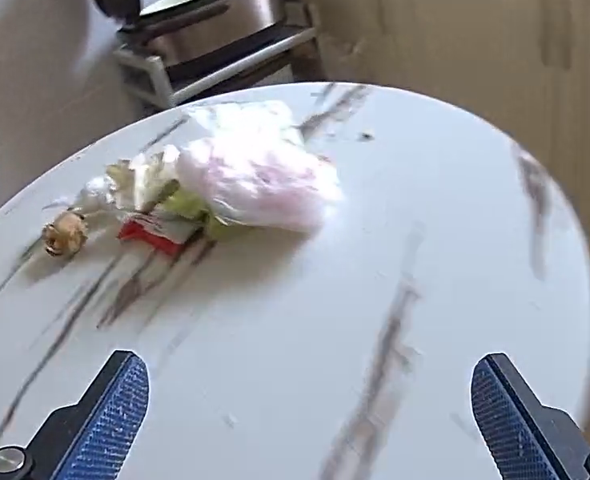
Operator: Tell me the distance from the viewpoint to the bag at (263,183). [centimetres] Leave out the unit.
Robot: 30.0
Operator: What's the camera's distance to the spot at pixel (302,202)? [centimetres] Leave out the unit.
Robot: 29.5
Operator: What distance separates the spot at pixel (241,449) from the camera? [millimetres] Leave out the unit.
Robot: 216
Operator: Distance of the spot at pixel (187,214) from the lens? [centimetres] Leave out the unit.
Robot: 34.1
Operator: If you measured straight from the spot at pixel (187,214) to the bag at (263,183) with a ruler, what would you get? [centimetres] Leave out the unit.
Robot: 7.1
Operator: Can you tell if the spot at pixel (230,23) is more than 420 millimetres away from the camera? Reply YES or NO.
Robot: YES
